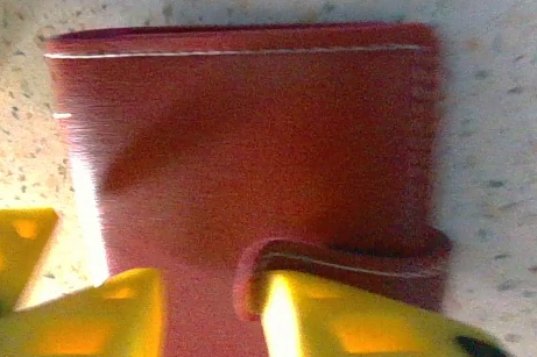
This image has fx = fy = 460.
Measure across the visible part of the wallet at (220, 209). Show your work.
Real span ≈ 7.6 cm
Endpoints: (83, 217), (432, 197)
Span in pixels = sqrt((432 - 83)^2 + (217 - 197)^2) = 350 px
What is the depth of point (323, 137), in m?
0.085
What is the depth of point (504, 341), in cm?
9.9
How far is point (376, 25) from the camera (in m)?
0.082
